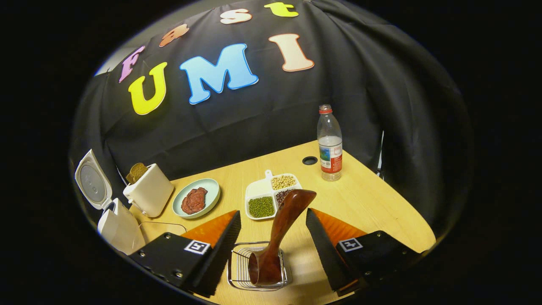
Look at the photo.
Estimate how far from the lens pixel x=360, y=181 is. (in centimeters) 31.6
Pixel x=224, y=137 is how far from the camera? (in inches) 24.9
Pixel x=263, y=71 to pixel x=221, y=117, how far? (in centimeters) 32.1
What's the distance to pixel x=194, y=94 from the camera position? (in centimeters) 52.2
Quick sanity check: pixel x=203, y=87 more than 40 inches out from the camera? No.
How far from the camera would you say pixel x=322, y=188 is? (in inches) 13.6
